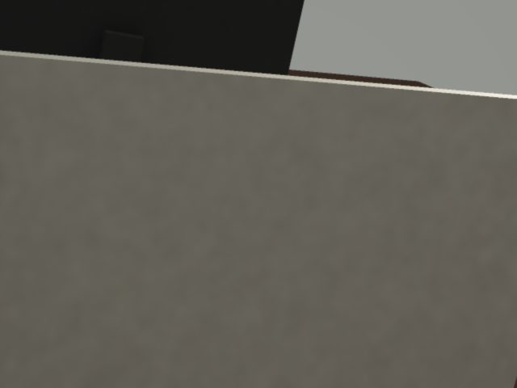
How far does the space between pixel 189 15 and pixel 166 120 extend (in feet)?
1.384

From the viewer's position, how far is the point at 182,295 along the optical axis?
160.7 centimetres

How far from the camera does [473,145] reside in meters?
1.798

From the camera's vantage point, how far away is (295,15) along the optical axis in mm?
1922

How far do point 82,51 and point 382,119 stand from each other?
464mm

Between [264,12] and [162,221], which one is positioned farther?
[264,12]

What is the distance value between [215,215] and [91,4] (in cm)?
43.8

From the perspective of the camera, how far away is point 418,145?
1741 millimetres

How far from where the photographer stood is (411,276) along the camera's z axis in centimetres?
181.8

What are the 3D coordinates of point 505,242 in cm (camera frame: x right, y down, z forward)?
(35.7, 7.1, 190.1)

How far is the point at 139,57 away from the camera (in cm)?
187.0

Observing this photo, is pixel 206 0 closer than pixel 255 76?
No

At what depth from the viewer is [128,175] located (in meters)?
1.504

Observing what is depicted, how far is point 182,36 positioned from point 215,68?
0.221 ft

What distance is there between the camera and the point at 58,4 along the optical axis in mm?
1851

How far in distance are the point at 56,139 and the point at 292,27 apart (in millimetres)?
590

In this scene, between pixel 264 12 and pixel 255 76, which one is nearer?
pixel 255 76

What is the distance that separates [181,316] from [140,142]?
0.243 metres

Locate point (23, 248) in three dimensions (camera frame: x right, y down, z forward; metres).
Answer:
(-0.261, 0.060, 1.459)

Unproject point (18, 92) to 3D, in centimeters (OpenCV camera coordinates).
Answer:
(-25.3, -10.7, 139.2)

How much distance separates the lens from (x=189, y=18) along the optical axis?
1894mm
